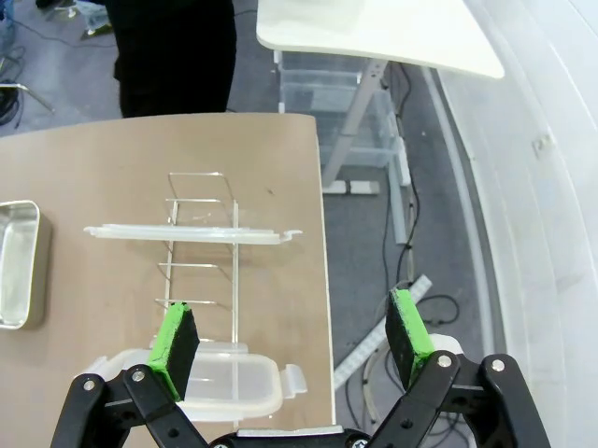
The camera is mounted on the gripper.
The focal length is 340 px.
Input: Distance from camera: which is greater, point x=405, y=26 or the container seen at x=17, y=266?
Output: point x=405, y=26
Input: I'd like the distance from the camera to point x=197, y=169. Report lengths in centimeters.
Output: 48.4 cm
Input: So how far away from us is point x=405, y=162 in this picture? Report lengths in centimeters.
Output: 152.6 cm
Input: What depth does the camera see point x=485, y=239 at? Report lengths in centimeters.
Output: 148.2 cm
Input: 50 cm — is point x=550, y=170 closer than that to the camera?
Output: no
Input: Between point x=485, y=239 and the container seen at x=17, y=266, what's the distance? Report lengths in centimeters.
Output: 172.5 cm
